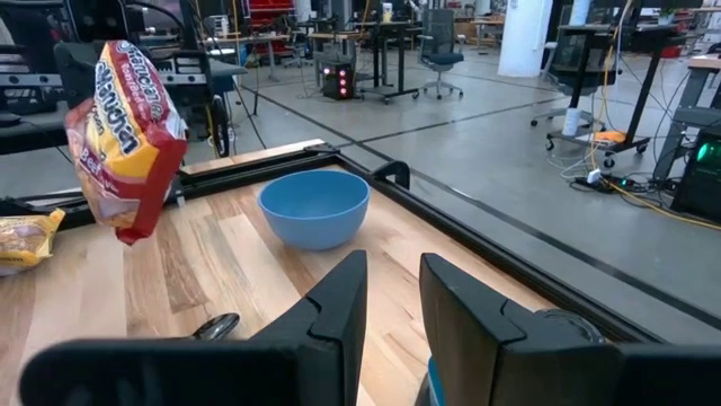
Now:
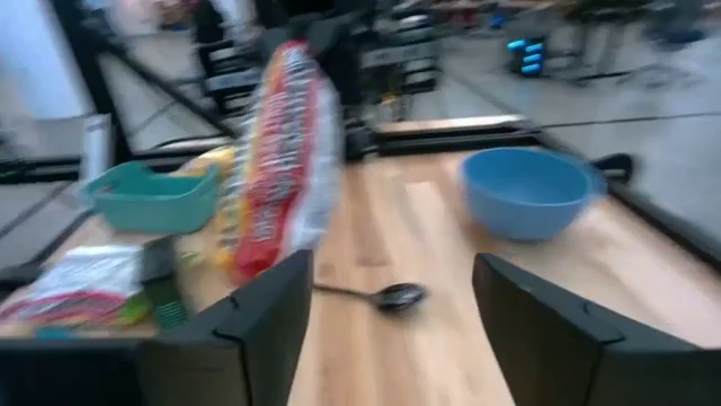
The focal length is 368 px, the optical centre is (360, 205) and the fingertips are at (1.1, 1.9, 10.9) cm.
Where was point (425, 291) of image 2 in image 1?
[234, 320]
